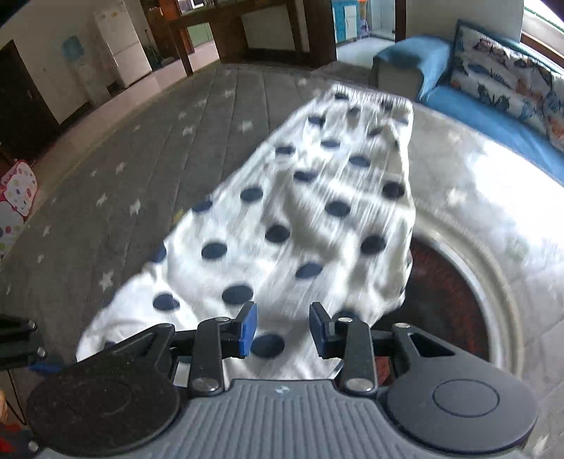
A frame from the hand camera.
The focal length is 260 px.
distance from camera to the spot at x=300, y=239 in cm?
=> 20.8 cm.
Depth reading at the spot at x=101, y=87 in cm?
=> 284.0 cm.
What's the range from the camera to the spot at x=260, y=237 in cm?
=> 21.9 cm.
